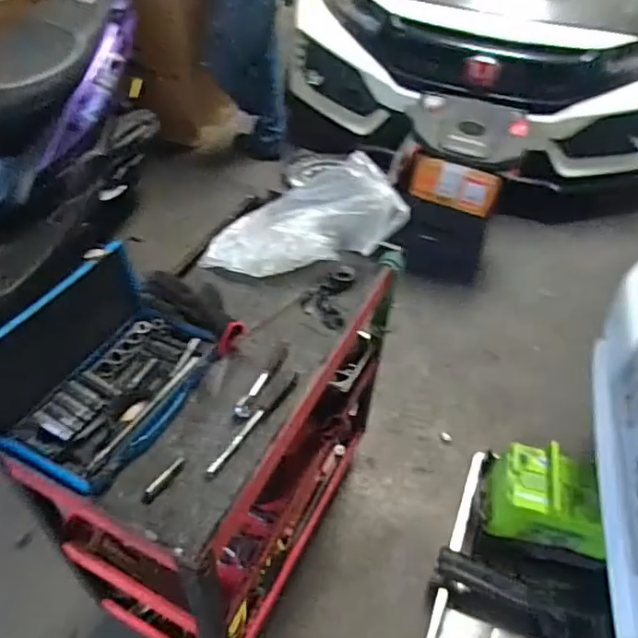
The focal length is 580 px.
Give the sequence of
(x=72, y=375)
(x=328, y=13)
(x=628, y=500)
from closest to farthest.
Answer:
(x=72, y=375) → (x=628, y=500) → (x=328, y=13)

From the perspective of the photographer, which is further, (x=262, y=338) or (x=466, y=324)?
(x=466, y=324)

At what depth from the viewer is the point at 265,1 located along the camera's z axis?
7.410 feet

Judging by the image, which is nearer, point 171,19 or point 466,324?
point 466,324

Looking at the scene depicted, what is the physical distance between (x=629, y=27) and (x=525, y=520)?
1.904 meters

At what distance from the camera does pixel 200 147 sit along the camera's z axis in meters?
2.647

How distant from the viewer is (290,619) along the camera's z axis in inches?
50.77

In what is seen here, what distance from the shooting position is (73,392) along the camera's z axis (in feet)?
2.742

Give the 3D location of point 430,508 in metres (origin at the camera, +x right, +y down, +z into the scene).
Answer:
(0.296, 0.505, 1.541)

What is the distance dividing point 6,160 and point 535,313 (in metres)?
1.711

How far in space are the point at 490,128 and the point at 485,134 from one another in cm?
3.7

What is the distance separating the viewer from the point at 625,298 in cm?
118.1

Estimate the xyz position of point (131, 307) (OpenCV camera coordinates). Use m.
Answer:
(-0.304, -0.019, 0.938)

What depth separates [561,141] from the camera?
2257 mm

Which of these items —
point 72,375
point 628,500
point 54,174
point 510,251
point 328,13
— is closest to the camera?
point 72,375

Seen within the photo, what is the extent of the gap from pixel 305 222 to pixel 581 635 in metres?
1.073

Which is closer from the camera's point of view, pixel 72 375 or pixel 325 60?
pixel 72 375

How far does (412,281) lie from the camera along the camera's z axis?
2.098 m

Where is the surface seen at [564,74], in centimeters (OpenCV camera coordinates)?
(91.2, -90.9, 214.6)

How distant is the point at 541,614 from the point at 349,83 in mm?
2082

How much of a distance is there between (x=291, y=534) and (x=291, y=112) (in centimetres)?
190.8

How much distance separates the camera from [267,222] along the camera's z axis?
110.1 cm

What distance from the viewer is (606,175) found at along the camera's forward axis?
239.8 centimetres
